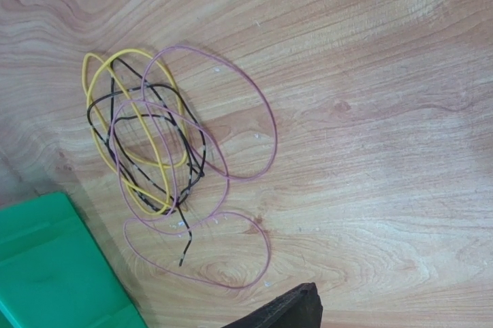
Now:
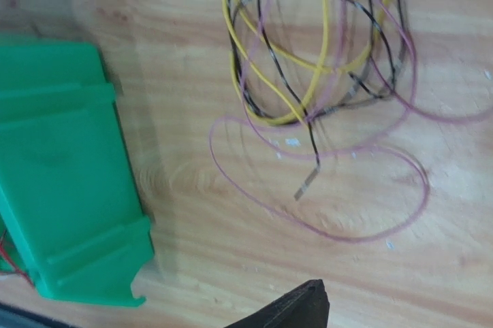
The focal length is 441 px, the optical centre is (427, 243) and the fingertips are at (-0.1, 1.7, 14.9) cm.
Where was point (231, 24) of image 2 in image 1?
[109, 154]
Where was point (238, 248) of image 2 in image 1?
[189, 313]
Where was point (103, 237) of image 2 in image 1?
[94, 326]
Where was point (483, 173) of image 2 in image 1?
[290, 210]
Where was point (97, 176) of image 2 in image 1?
[83, 283]
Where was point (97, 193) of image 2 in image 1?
[85, 295]
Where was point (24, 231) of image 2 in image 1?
out of view
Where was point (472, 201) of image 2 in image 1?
[295, 234]
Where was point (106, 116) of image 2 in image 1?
[82, 238]
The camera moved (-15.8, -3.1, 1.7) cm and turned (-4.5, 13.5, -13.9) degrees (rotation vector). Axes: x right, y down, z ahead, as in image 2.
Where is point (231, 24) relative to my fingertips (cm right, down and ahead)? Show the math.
In image 1: (109, 154)
Lens distortion: small
Without the rotation = (109, 154) rotated by (4.5, -13.5, 13.9) degrees = (-51, -18)
Parallax in x = -51 − 231 = -282 px
Pixels from centre = -51 − 427 = -478 px
Depth = (focal length × move right − pixels from centre × move ahead) / parallax = (441 × (-15.8) − (-478) × 1.7) / (-282) = (-6967.8 − (-812.6)) / (-282) = -6155.2 / (-282) = 21.8 cm
Right of the camera ≈ -9.8 cm
Down from the camera ≈ -11.0 cm
From the fingertips = (right, down, depth) − fingertips = (-9.8, -11.0, 21.8) − (-0.1, 1.7, 14.9) = (-9.7, -12.7, 6.9) cm
Would closing now pinch that exact spot? no
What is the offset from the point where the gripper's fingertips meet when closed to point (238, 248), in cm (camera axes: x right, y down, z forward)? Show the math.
In image 1: (189, 313)
Lens distortion: small
Without the rotation = (189, 313) rotated by (4.5, -13.5, 13.9) degrees = (26, 204)
Parallax in x = 26 − 238 = -212 px
Pixels from centre = 26 − 427 = -401 px
Depth = (focal length × move right − pixels from centre × move ahead) / parallax = (441 × (-15.8) − (-401) × 1.7) / (-212) = (-6967.8 − (-681.7)) / (-212) = -6286.1 / (-212) = 29.7 cm
Right of the camera = (x − centre x) × depth / focal length = (238 − 427) × 29.7 / 441 = -12.7 cm
Down from the camera = (y − centre y) × depth / focal length = (248 − 243) × 29.7 / 441 = 0.3 cm
From the fingertips = (right, down, depth) − fingertips = (-12.7, 0.3, 29.7) − (-0.1, 1.7, 14.9) = (-12.6, -1.4, 14.8) cm
Would closing now pinch that exact spot? no
